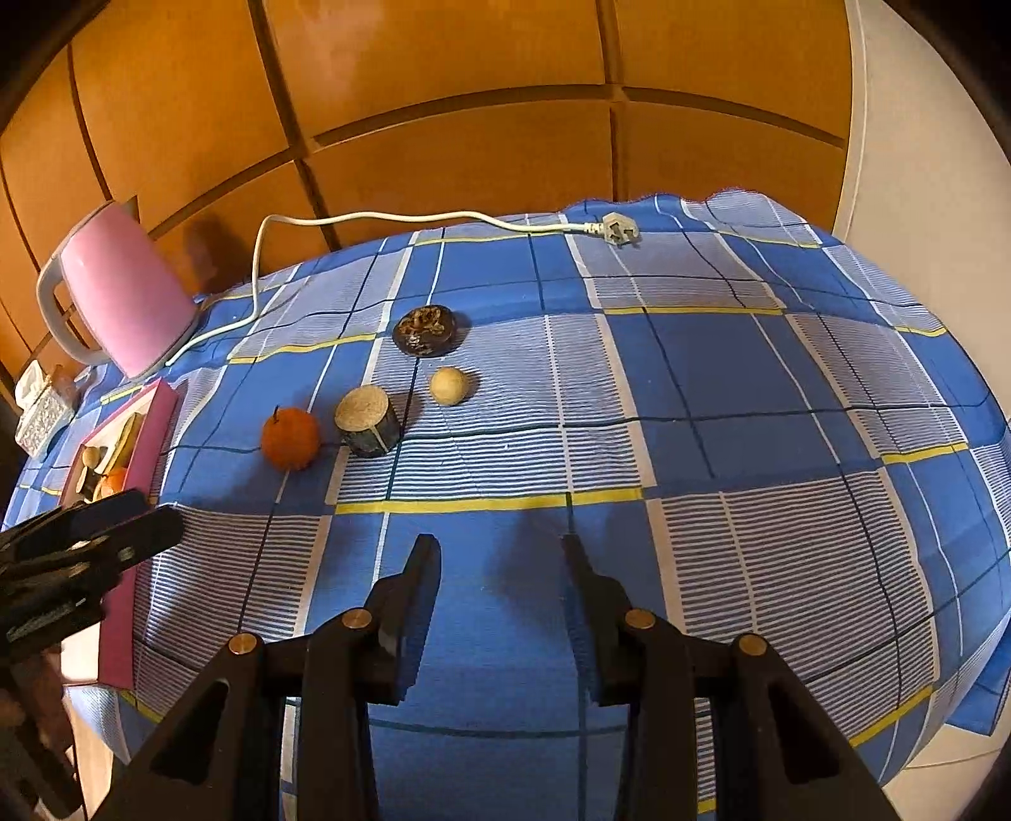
Input: Quick one: in the image, is the small yellow fruit at pixel (447, 386) right of the plug or left of it?
Output: Left.
Input: Relative to the small yellow fruit at pixel (447, 386), is the plug up or down in the image?
Output: Up.
Input: Would the small yellow fruit at pixel (447, 386) be narrow enough to fit between fingers spread 40 millimeters apart?
Output: Yes.
Input: Depth from the camera, the plug as reference: is the small yellow fruit at pixel (447, 386) farther or closer?
Output: Closer.
